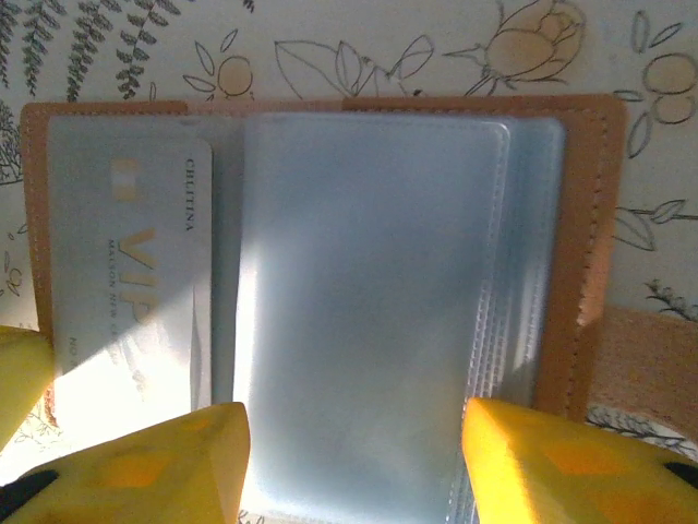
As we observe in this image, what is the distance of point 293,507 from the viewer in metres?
0.11

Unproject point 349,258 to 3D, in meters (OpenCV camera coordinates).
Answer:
(-0.001, -0.001, 0.095)

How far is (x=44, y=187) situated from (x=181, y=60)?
0.202ft

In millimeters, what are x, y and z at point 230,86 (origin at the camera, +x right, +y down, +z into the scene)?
(-32, -46, 111)

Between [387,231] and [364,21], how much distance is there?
5.0 cm

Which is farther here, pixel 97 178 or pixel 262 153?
pixel 97 178

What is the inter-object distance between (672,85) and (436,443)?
0.09m

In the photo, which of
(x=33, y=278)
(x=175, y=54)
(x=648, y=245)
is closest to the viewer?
(x=648, y=245)

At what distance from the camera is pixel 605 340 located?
0.09 meters

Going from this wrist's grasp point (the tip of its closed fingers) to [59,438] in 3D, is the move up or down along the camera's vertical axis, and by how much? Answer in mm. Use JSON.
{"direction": "down", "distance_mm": 25}

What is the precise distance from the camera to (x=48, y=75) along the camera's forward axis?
13.2 cm

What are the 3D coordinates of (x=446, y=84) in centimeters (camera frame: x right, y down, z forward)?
(2.1, -3.9, 9.4)

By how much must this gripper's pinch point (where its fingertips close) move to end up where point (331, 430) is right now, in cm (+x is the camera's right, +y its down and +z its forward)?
(-0.6, 0.5, 0.8)

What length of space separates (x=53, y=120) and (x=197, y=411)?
0.323 feet

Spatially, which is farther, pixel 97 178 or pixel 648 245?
pixel 97 178

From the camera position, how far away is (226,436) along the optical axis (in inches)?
3.11

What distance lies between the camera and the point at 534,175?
86mm

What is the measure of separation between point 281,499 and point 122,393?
5.7 cm

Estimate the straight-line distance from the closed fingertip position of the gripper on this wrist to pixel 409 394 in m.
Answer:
0.01

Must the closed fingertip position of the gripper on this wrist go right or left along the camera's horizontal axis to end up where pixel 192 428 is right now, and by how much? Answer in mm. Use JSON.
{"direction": "left", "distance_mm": 31}

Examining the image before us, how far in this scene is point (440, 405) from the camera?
9.5cm

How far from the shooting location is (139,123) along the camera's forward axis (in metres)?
0.11

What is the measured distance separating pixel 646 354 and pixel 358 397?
6.1 centimetres

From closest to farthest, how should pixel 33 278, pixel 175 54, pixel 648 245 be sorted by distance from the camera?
pixel 648 245
pixel 175 54
pixel 33 278

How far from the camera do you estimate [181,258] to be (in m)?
0.11

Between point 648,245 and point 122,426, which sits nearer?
point 648,245

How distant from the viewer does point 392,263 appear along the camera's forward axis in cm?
9.2
